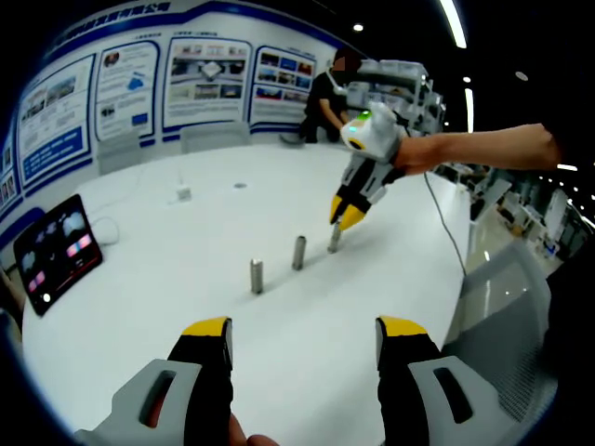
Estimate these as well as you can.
How far off is the point at 241,87 from whoever took this picture? Reply in plain English. Answer: I'd say 1.725 m.
Let me know the depth of the point at 408,180. Reply in plain English. Answer: It's about 0.910 m away.
distance camera the point at 363,262
Reply in plain English. Answer: The camera is 0.332 m from the point at 363,262.
Verify: the point at 191,209 has smaller depth from the camera than the point at 271,394. Write 1 for yes and 0 for no. Answer: 0
Camera-to-point at 235,156 range? Reply in plain English. Answer: Estimated at 0.843 m.
please estimate depth for the point at 455,216
Reply in plain English. Answer: I'd say 0.606 m.
Calculate the distance from the point at 455,216 to the point at 241,87. Reply in plain English. Answer: It comes to 2.276 m.
